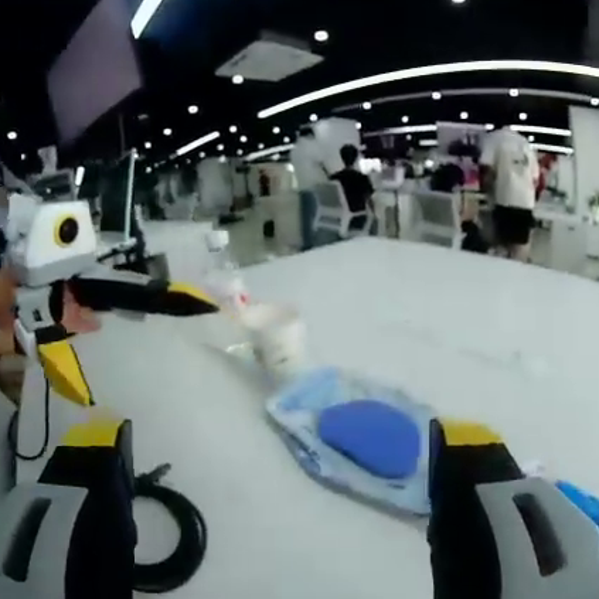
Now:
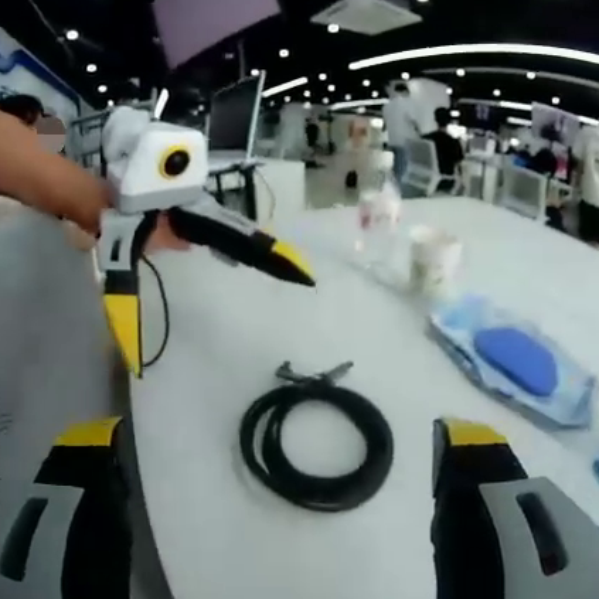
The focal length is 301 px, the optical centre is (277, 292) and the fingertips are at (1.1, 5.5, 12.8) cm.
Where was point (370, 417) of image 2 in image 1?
[184, 513]
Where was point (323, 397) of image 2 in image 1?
[147, 493]
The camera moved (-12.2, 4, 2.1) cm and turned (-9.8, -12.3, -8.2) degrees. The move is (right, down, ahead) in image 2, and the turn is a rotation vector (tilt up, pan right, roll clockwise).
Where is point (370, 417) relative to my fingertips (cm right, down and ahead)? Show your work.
Same point in image 1: (184, 513)
Lens distortion: too large to triangulate
Estimated depth: about 20.3 cm
Right of the camera: about 6.9 cm
Down from the camera: about 9.3 cm
Offset = (right, down, depth) - fingertips = (6.9, 9.3, 20.3) - (1.1, 5.5, 12.8) = (5.8, 3.8, 7.5) cm
If I closed now, would that point be between the fingertips? no
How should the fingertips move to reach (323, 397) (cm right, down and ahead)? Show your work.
Same point in image 1: (147, 493)
Lens distortion: too large to triangulate
Estimated depth: about 22.5 cm
Right of the camera: about 3.7 cm
Down from the camera: about 8.2 cm
Offset = (right, down, depth) - fingertips = (3.7, 8.2, 22.5) - (1.1, 5.5, 12.8) = (2.6, 2.7, 9.7) cm
If I closed now, would that point be between the fingertips? no
